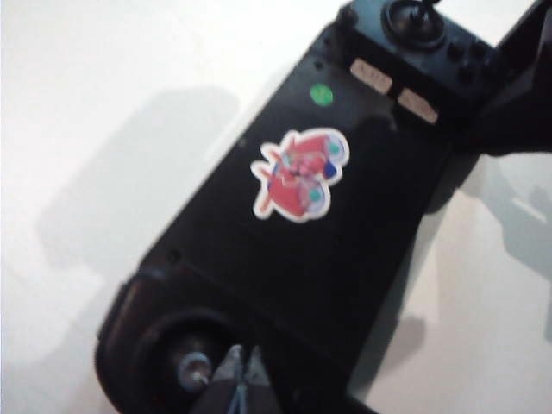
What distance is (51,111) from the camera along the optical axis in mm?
164

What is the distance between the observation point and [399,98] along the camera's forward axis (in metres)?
0.179

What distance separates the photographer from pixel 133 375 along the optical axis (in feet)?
0.357

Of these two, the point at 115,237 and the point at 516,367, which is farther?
the point at 516,367

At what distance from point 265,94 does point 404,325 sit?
128mm

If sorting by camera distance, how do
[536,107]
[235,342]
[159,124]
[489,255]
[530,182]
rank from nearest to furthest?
1. [235,342]
2. [536,107]
3. [159,124]
4. [489,255]
5. [530,182]

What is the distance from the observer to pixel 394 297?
0.179 metres

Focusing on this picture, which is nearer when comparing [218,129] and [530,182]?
[218,129]

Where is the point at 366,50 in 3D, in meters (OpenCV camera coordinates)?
(0.038, -0.072, 0.179)

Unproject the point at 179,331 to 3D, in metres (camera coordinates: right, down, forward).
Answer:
(-0.030, 0.036, 0.116)

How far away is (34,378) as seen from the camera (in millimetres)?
134

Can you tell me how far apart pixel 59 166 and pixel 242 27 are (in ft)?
0.373

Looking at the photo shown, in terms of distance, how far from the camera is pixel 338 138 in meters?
0.164

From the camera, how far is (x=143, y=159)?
168 millimetres

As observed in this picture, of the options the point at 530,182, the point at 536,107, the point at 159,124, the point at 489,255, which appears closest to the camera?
the point at 536,107

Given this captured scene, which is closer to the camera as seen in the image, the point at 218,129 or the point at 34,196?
the point at 34,196

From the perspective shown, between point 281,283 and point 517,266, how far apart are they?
138mm

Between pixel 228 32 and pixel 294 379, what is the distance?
168mm

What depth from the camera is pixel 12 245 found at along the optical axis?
0.475ft

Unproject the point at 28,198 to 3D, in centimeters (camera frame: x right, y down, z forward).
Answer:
(-9.8, -0.4, 15.1)

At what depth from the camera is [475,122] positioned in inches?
6.97

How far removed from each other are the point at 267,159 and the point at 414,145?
0.066m

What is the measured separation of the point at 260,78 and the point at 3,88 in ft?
0.364
